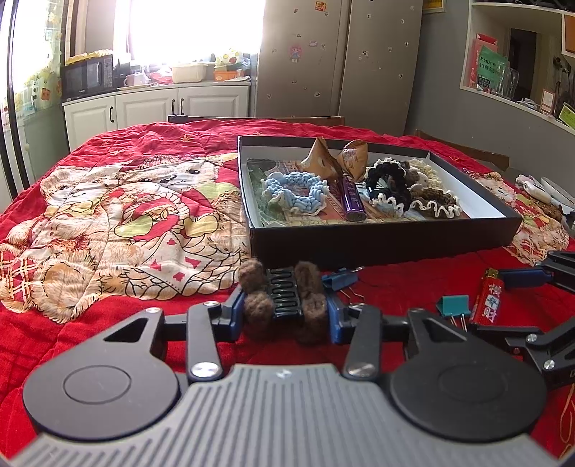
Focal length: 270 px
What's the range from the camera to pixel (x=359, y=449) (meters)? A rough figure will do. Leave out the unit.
0.04
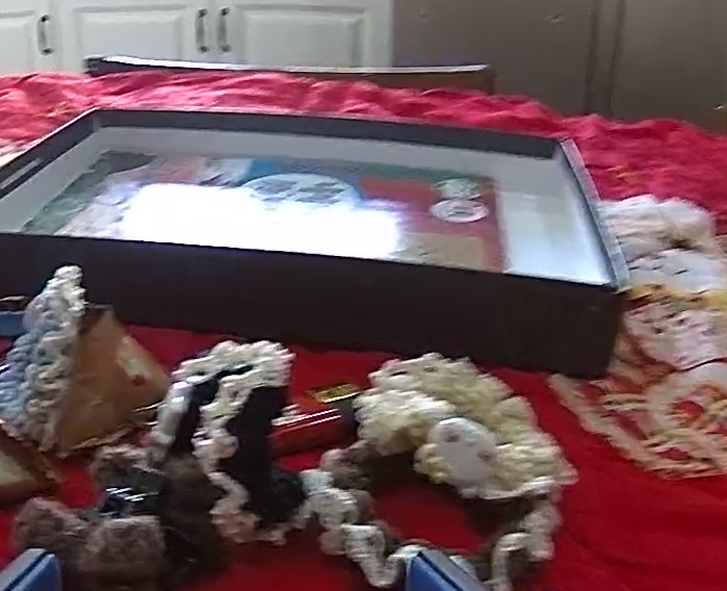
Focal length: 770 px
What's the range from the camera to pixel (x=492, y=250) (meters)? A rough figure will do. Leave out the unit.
0.40
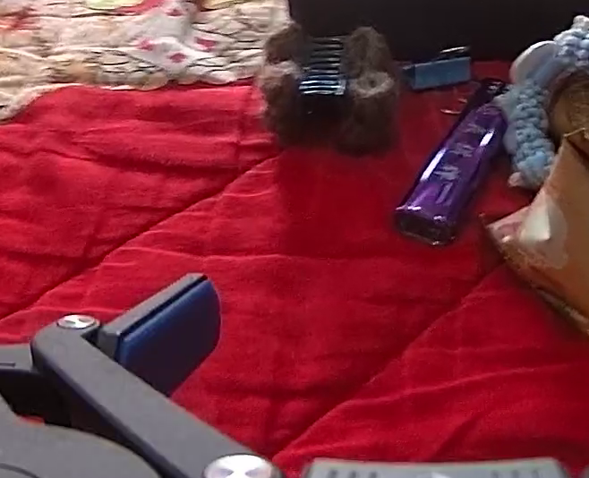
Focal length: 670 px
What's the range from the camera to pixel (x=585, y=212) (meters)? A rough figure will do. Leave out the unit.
0.17
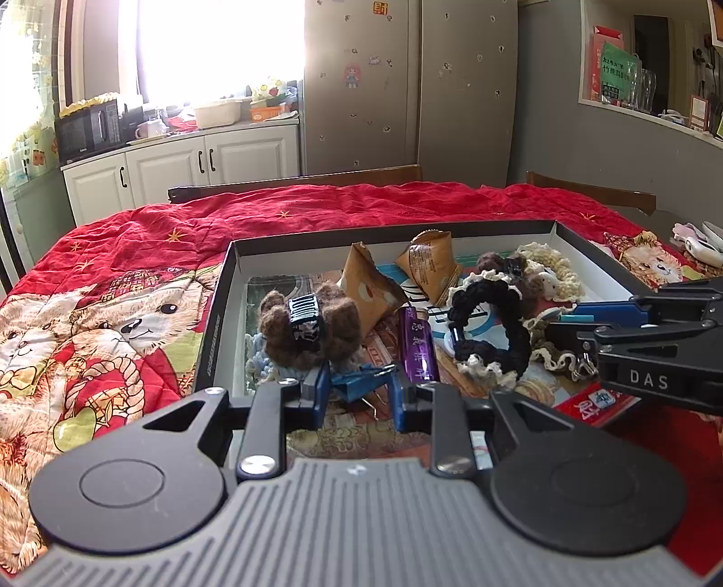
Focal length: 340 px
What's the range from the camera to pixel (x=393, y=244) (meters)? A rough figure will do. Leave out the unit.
0.28
